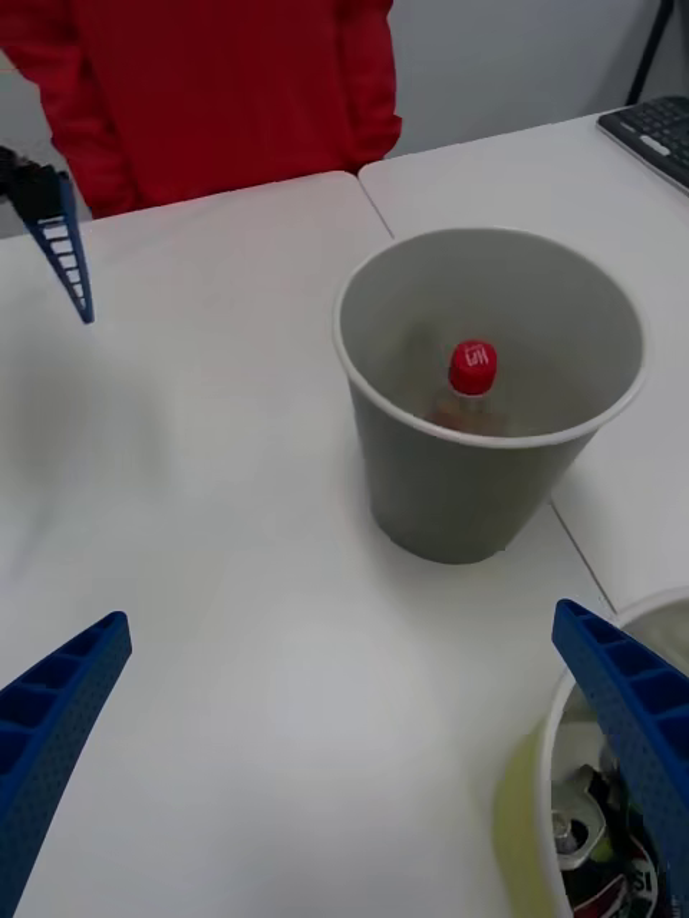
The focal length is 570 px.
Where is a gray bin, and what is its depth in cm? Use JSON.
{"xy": [445, 502], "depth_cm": 40.4}
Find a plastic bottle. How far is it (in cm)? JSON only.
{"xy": [472, 376], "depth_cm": 37.2}
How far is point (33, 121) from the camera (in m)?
1.366
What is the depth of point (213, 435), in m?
0.607
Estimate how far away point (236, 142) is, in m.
0.828
